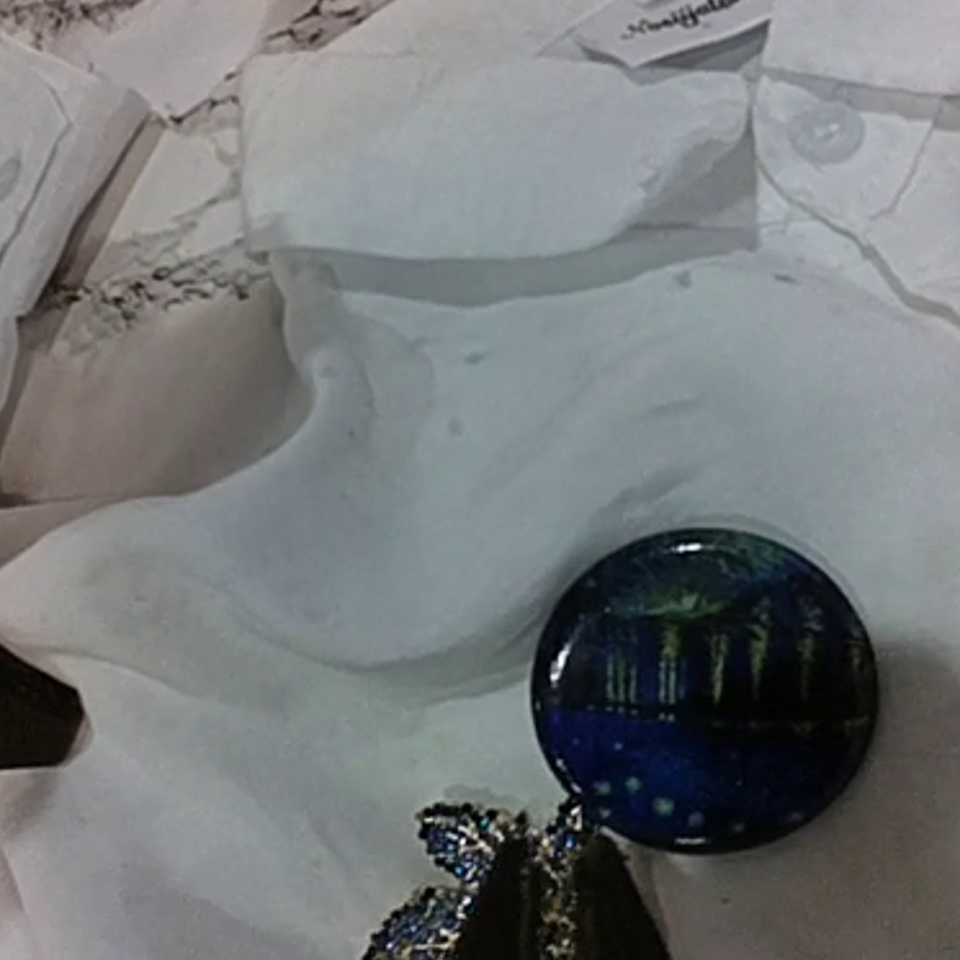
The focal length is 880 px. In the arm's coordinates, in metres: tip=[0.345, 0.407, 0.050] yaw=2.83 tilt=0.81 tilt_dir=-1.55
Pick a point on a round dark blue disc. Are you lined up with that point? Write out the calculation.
Round dark blue disc: at (703, 688)
Spot straight below the gripper: (554, 872)
Error right in the picture: about 0.017 m
Error up in the picture: about 0.022 m
Picture right, in the arm's axes = (cos(yaw), sin(yaw)) = (cos(2.83), sin(2.83)) = (-0.952, 0.307)
Picture up, in the arm's axes = (-sin(yaw), cos(yaw)) = (-0.307, -0.952)
Move = error right * picture right + error up * picture up = 0.017 * (-0.952, 0.307) + 0.022 * (-0.307, -0.952) = (-0.023, -0.016) m
Target = tip + move = (0.345, 0.407) + (-0.023, -0.016) = (0.322, 0.391) m
Length of the move = sqrt((-0.023)^2 + (-0.016)^2) = 0.028 m
Lined up (within 0.02 m)? 0.028 >= 0.02, so no
